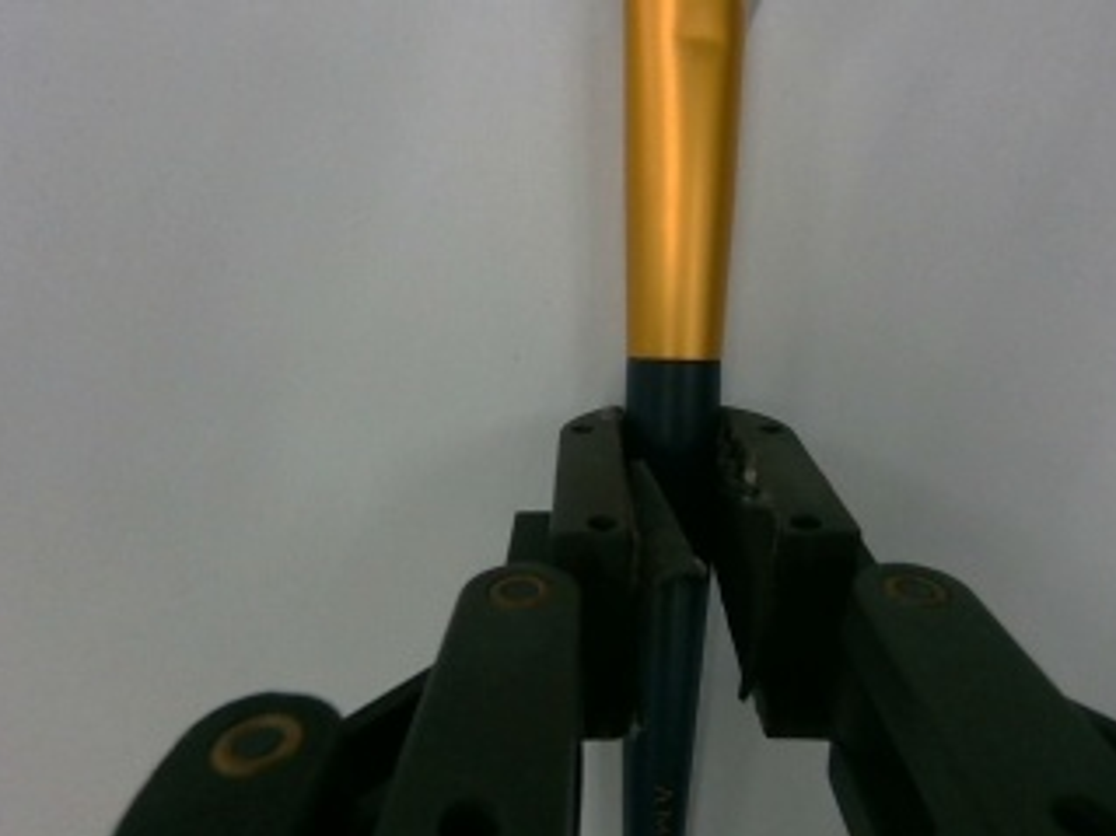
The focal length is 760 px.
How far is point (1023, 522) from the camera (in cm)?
11.8
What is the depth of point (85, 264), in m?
0.115
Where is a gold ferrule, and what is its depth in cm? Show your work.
Position in the image: (673, 218)
Edges: (627, 180), (732, 180)
Apparent size = 732 − 627 = 105 px
Real size ≈ 1.2 cm
Depth = focal length × real size / apparent size = 760 × 1.2 / 105 = 8.7 cm
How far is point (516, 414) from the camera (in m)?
0.117
